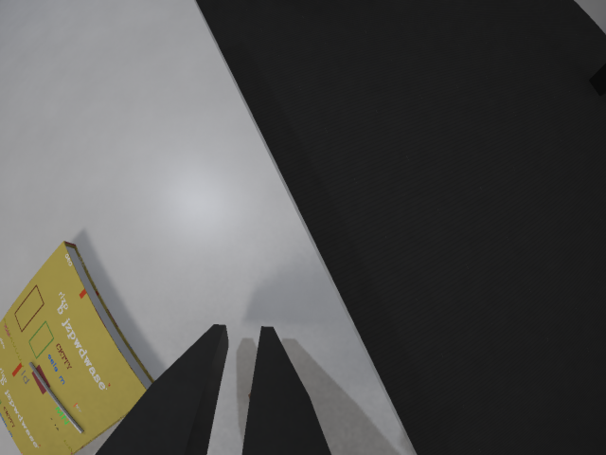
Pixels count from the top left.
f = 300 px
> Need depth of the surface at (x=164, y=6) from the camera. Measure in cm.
about 23.4 centimeters
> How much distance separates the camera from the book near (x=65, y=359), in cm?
about 13.9 centimeters
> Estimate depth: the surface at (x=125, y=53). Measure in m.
about 0.217 meters
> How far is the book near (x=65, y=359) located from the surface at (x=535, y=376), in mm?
about 1566 millimeters
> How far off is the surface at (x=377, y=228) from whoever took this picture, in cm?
about 113.0 centimeters
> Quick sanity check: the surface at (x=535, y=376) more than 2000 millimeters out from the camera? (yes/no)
no
